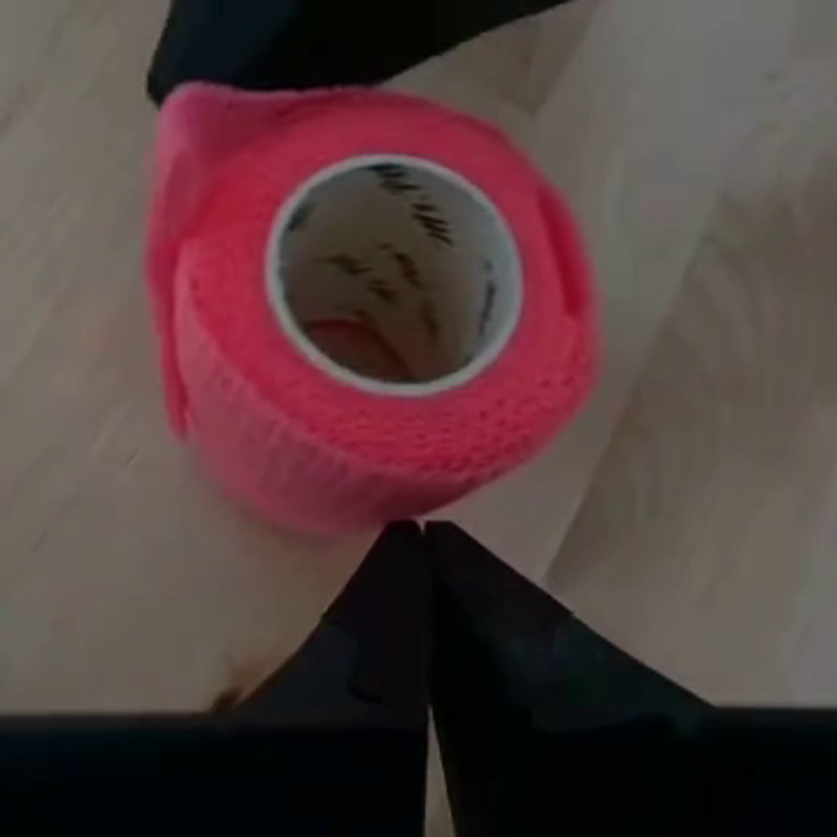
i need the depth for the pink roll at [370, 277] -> 11 cm
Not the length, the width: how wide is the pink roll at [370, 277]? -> 5 cm
